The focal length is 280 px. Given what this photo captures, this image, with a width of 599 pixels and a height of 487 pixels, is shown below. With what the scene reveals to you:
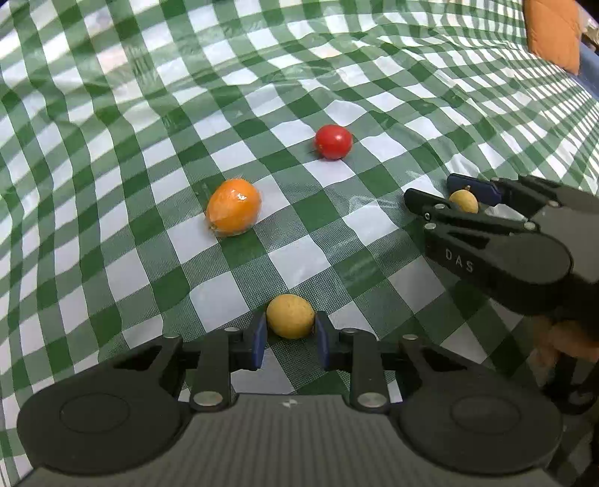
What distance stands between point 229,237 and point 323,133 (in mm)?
110

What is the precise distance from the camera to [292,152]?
22.6cm

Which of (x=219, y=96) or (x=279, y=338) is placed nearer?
(x=279, y=338)

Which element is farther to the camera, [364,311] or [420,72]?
[420,72]

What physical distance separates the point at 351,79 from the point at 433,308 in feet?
0.850

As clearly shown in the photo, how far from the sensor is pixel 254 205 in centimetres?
18.4

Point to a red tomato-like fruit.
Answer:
[333,142]

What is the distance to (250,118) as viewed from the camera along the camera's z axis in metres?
0.250

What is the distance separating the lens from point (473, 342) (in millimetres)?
150

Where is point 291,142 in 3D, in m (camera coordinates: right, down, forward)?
(-0.001, -0.094, 0.232)

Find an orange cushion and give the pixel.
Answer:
(554, 33)

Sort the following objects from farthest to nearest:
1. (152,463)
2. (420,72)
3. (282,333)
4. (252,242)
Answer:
(420,72), (252,242), (282,333), (152,463)

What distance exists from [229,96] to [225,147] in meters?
0.070

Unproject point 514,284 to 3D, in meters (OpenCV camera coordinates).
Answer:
(0.090, 0.014, 0.085)

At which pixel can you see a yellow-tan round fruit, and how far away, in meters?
(290, 317), 0.145 meters

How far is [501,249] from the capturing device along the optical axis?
0.103 meters

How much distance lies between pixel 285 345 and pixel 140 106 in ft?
0.915

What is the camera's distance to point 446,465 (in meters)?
0.034

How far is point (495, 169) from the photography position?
0.688 ft

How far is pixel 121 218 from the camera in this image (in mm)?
205
